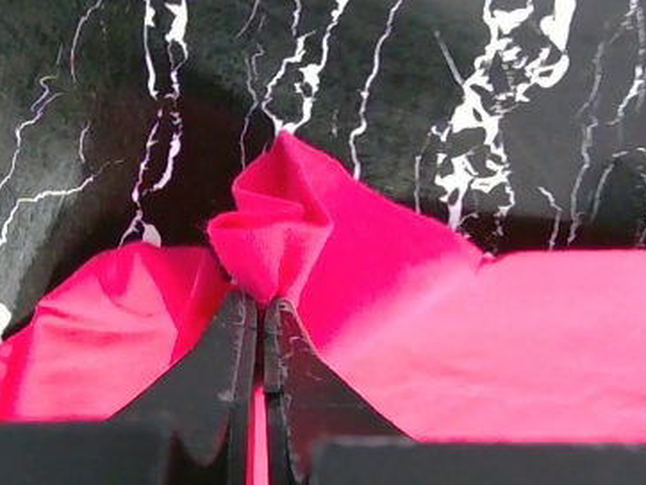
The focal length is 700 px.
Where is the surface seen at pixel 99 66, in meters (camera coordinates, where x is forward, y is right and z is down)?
(0.281, -0.093, -0.073)

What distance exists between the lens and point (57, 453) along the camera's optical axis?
41mm

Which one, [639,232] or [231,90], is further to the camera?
[639,232]

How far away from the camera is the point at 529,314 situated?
1.178 feet

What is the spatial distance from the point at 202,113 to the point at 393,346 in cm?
14.1

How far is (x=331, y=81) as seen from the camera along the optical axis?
0.32 m

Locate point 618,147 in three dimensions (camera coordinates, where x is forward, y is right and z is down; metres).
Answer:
(0.399, 0.165, -0.054)

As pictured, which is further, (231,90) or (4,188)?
(231,90)

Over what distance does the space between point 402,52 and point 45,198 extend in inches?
6.98

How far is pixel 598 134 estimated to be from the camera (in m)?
0.39

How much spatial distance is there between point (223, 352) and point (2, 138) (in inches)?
8.14

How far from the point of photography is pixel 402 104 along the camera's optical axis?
340 mm

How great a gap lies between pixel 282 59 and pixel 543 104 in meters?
0.15

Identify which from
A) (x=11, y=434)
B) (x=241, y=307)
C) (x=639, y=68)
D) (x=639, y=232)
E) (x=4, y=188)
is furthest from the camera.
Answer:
(x=639, y=232)

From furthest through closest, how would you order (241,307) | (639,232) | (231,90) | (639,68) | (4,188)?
(639,232) → (639,68) → (231,90) → (4,188) → (241,307)

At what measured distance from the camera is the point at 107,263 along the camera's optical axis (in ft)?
0.97

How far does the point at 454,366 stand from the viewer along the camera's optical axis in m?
0.35

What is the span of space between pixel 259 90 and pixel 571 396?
0.23m

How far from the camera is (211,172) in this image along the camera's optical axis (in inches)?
12.29

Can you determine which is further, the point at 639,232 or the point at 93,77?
the point at 639,232

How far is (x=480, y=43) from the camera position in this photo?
0.35 metres

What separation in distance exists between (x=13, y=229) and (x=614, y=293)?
0.962 ft

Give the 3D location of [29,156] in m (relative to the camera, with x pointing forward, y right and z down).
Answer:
(0.280, -0.122, -0.036)
